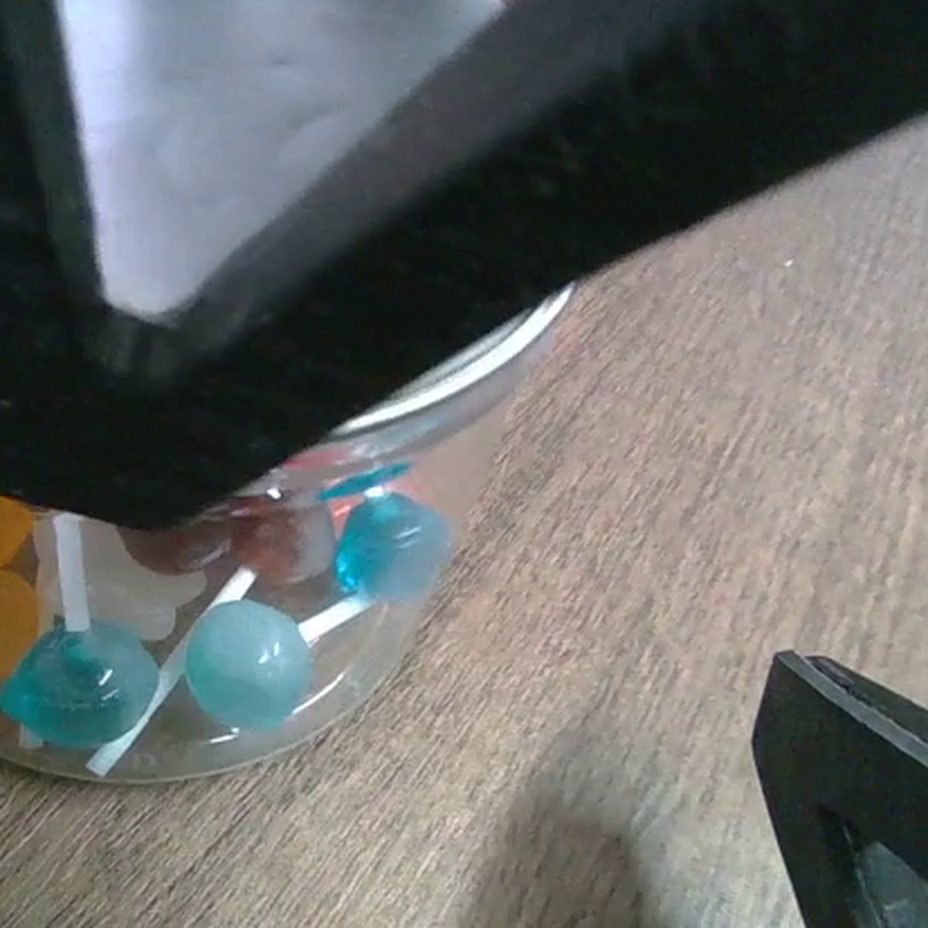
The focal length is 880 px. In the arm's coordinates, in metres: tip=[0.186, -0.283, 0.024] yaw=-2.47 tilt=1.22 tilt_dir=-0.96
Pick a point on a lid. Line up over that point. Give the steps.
Lid: pixel (234, 52)
Where the gripper would land: (352, 717)
Offset right in the picture ≈ -0.021 m
Offset up in the picture ≈ 0.051 m
Picture right, in the arm's axes = (cos(yaw), sin(yaw)) = (cos(-2.47), sin(-2.47)) = (-0.783, -0.622)
Picture up, in the arm's axes = (-sin(yaw), cos(yaw)) = (0.622, -0.783)
Move = offset right * picture right + offset up * picture up = -0.021 * (-0.783, -0.622) + 0.051 * (0.622, -0.783) = (0.048, -0.027) m
Goal = tip + move = (0.186, -0.283) + (0.048, -0.027) = (0.234, -0.310) m
Length of the move = sqrt(0.048^2 + (-0.027)^2) = 0.055 m
Lined up to begin with (within 0.02 m)? 0.055 >= 0.02, so no
